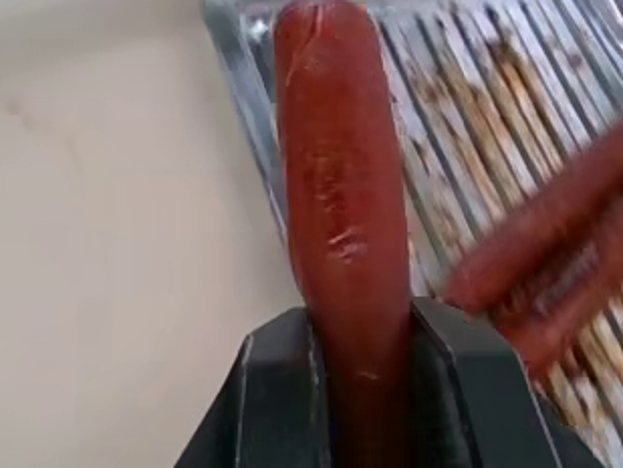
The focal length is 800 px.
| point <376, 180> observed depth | 90 mm |
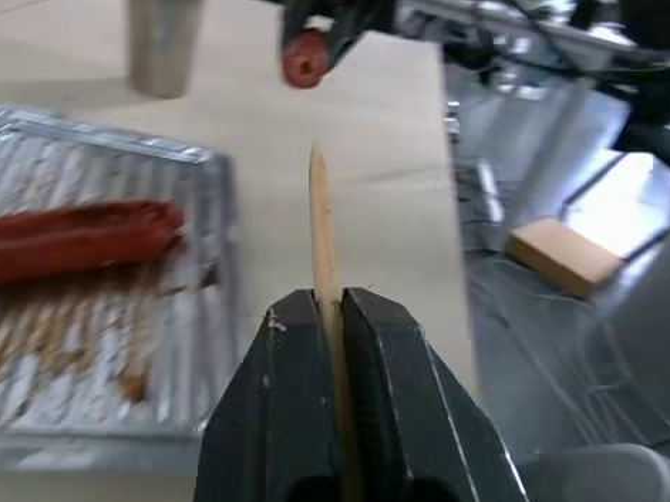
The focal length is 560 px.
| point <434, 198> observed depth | 379 mm |
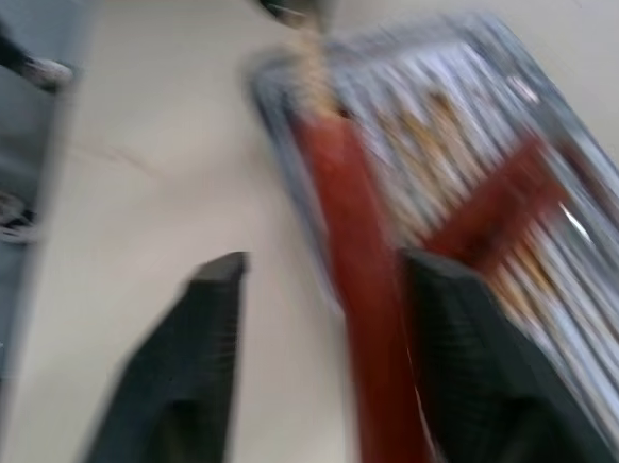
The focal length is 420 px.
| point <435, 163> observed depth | 192 mm |
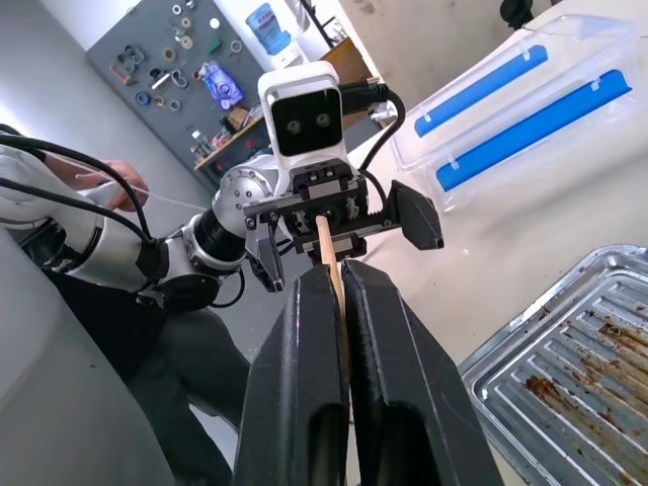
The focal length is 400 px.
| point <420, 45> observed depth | 854 mm |
